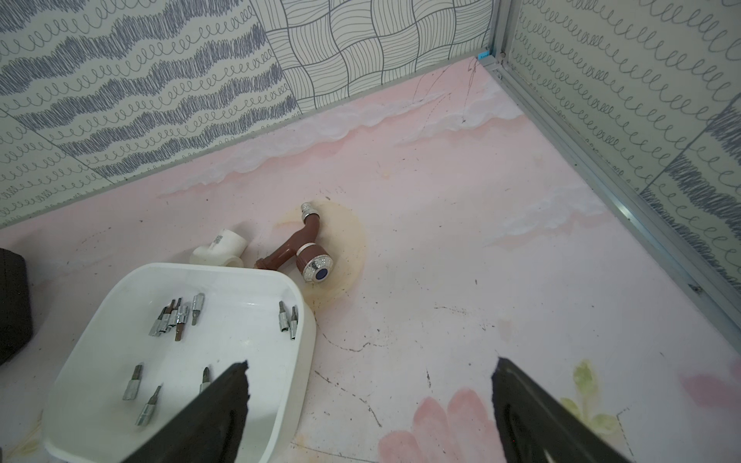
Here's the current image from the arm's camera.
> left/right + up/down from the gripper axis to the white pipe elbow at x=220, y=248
0.188 m to the left, 0.083 m down
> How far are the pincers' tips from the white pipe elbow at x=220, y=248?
Approximately 0.300 m
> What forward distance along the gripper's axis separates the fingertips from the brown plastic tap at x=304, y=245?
Approximately 0.204 m
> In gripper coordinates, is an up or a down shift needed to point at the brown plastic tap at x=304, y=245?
Down
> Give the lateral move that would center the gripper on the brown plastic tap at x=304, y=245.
0.077 m to the left
